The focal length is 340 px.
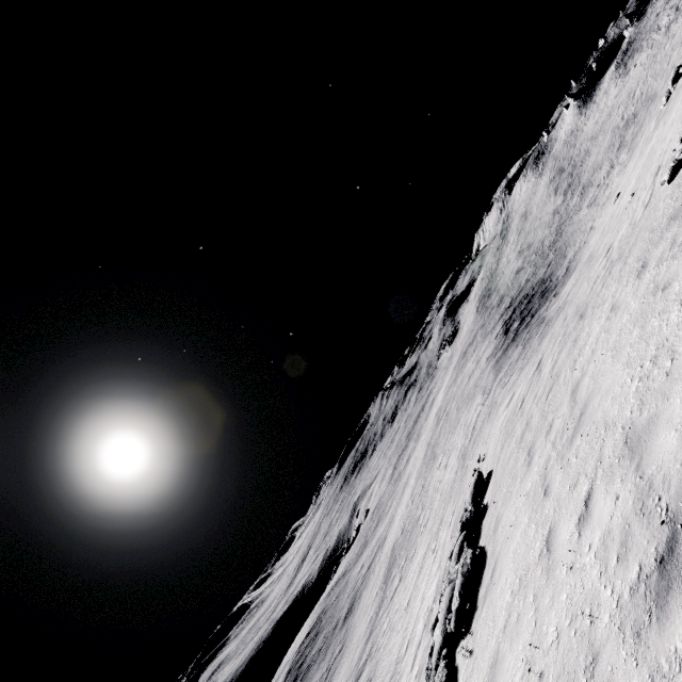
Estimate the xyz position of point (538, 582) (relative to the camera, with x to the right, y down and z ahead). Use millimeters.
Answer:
(2964, 3619, 5113)

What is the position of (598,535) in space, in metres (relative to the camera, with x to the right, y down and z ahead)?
(3.13, 2.37, 4.15)

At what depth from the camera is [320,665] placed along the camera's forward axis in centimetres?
4434

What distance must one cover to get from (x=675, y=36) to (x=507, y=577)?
64.4 metres

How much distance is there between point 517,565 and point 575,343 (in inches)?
269

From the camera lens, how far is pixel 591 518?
448cm

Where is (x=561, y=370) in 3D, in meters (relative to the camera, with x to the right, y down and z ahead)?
(6.66, 0.89, 10.32)

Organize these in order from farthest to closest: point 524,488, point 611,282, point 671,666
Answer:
point 611,282
point 524,488
point 671,666

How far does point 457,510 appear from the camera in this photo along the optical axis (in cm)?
2044

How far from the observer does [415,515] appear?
35281 millimetres

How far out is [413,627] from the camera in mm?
20547

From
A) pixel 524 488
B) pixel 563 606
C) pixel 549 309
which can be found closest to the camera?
pixel 563 606

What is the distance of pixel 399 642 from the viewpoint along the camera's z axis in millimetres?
22047

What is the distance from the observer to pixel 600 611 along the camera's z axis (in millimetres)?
3471

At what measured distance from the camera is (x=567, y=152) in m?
77.4

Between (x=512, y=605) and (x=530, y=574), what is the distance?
25.6 inches

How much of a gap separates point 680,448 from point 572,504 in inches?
91.8

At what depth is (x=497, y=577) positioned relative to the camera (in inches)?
282

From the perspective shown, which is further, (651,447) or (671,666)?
(651,447)

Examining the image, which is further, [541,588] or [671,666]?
[541,588]

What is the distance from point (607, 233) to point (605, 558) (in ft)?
68.3

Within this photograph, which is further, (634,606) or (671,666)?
(634,606)

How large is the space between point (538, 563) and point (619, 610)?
2.49 meters
